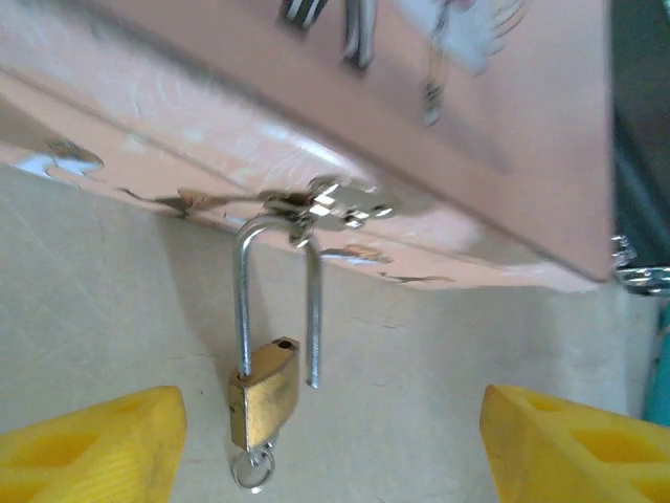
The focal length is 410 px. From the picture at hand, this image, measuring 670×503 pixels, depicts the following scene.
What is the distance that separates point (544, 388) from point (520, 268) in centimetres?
19.5

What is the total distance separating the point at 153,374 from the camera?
0.132 m

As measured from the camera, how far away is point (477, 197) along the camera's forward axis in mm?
103

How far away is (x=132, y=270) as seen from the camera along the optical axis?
0.131 metres

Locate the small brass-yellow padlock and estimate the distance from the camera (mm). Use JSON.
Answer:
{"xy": [262, 396], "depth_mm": 129}

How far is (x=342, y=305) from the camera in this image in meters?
0.182

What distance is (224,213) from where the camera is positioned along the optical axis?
125 mm

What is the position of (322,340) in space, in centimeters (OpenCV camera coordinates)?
(-0.3, 3.7, 17.4)

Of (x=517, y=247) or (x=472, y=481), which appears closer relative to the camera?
(x=517, y=247)

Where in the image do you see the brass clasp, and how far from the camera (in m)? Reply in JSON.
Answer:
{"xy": [340, 204], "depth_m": 0.097}

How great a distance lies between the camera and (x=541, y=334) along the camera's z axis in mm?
290

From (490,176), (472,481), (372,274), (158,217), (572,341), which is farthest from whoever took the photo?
(572,341)

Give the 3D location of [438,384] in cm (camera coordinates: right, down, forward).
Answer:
(5.7, 6.9, 21.6)

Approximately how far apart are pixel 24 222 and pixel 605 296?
42.7 cm

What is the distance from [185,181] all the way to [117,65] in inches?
1.64

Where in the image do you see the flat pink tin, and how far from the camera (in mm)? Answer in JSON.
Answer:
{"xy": [209, 114], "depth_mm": 72}

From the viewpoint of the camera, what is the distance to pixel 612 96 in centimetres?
23.6

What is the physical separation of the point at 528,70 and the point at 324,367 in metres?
0.131

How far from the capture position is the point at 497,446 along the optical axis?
0.284 feet

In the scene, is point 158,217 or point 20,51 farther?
point 158,217
